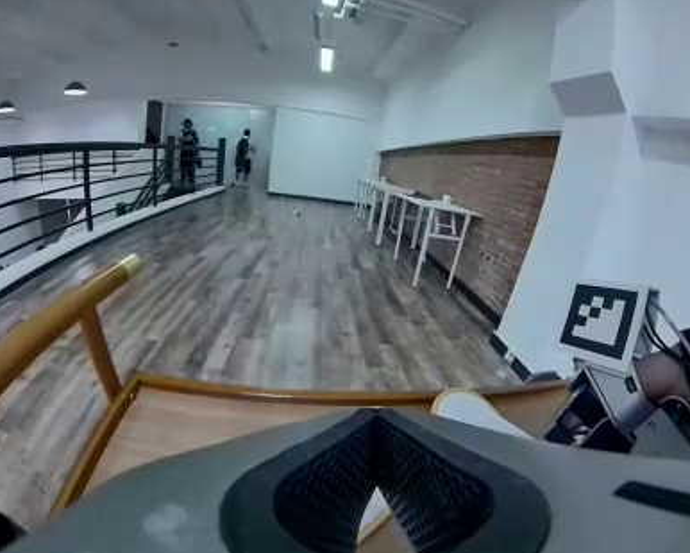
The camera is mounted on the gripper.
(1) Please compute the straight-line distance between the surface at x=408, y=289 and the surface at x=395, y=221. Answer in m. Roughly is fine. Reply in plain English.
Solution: The 3D distance between the surface at x=408, y=289 and the surface at x=395, y=221 comes to 2.2 m.
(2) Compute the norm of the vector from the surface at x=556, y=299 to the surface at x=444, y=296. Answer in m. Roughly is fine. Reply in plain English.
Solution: As the crow flies, the surface at x=556, y=299 to the surface at x=444, y=296 is 1.2 m.
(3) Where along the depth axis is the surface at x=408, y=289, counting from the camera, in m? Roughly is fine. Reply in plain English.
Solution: The surface at x=408, y=289 is at a depth of 2.4 m.
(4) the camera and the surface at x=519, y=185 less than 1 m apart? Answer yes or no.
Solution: No
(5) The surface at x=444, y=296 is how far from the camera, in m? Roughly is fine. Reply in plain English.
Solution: From where the picture was taken, the surface at x=444, y=296 is about 2.3 m away.
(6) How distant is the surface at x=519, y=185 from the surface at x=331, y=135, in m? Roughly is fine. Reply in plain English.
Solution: The estimated distance from the surface at x=519, y=185 to the surface at x=331, y=135 is 4.5 m.
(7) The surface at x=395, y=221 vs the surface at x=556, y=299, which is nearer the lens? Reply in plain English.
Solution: In the depth comparison of the surface at x=395, y=221 and the surface at x=556, y=299, the closer one is the surface at x=556, y=299.
